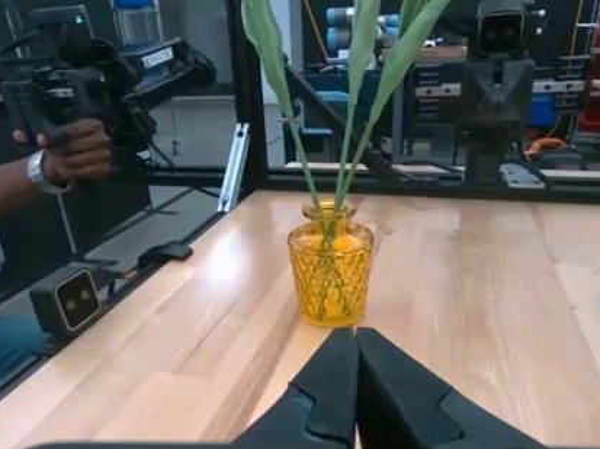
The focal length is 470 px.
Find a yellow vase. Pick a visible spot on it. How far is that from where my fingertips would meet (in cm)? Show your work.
Where the fingertips would meet: at (359, 343), depth ≈ 10.9 cm
Yellow vase: at (331, 241), depth ≈ 38.5 cm
Ahead = object depth − fingertip depth = 38.5 − 10.9 = 27.6 cm
Right of the fingertips ≈ 0.5 cm
Down from the fingertips ≈ -3.6 cm
Distance = √(ahead² + right² + down²) = √(27.6² + 0.5² + (-3.6)²) = 27.8 cm
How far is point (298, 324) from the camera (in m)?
0.41
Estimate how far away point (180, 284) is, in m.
0.48
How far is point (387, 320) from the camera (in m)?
0.41
